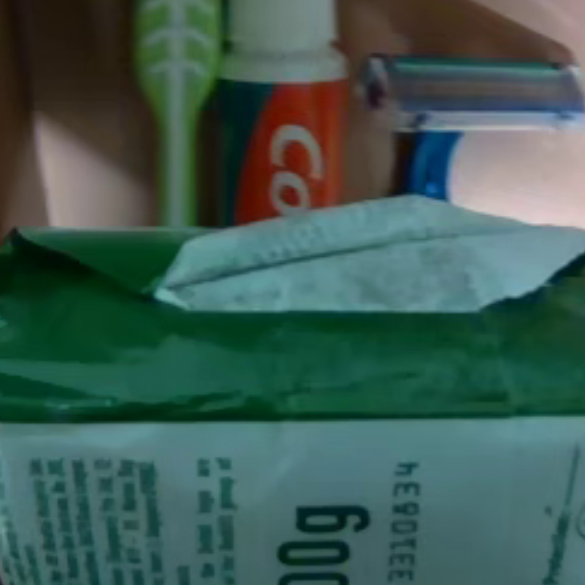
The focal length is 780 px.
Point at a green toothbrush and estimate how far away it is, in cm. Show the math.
Position in the image: (179, 46)
Edge pixels: (136, 58), (217, 58)
Apparent size = 217 - 136 = 81 px
Real size: about 1.3 cm
Depth = focal length * real size / apparent size = 780 * 1.3 / 81 = 12.5 cm
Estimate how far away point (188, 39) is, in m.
0.116
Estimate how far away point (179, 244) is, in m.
0.061
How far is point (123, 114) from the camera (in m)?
0.141
